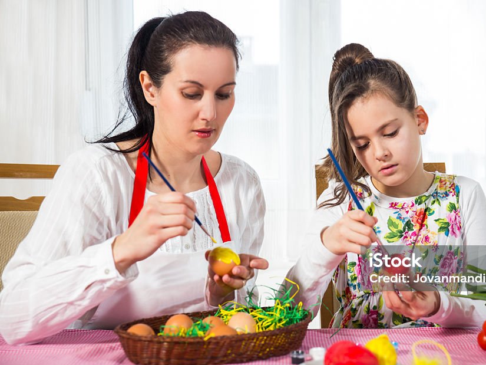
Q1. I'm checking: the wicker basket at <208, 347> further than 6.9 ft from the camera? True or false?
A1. false

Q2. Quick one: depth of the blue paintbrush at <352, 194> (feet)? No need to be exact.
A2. 5

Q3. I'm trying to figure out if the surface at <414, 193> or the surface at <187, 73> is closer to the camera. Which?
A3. surface at <187, 73>

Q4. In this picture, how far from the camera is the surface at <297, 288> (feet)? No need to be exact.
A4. 6

